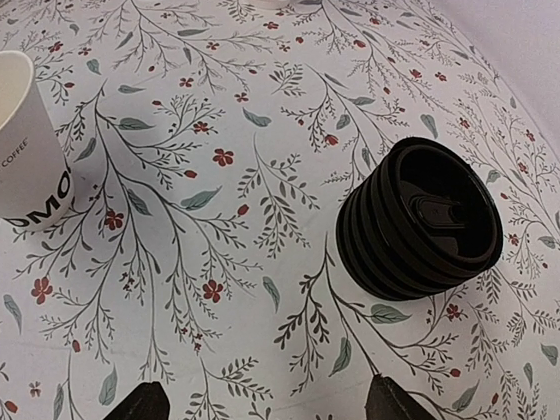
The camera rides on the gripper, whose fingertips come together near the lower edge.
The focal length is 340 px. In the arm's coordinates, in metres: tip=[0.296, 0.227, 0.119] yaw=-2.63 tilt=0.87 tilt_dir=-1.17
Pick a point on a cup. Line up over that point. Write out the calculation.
Cup: pixel (2, 157)
Where the gripper would land: (241, 384)
Gap right in the image ≈ -0.130 m
Gap up in the image ≈ 0.099 m
Image right, in the arm's axes = (cos(yaw), sin(yaw)) = (cos(-2.63), sin(-2.63)) = (-0.872, -0.490)
Image up, in the arm's axes = (-sin(yaw), cos(yaw)) = (0.490, -0.872)
Move = gap right × image right + gap up × image up = -0.130 × (-0.872, -0.490) + 0.099 × (0.490, -0.872) = (0.162, -0.023) m
Target = tip + move = (0.296, 0.227) + (0.162, -0.023) = (0.458, 0.204) m
Distance to move = √(0.162² + (-0.023)²) = 0.164 m
Lined up before moving (within 0.02 m)? 0.164 ≥ 0.02, so no
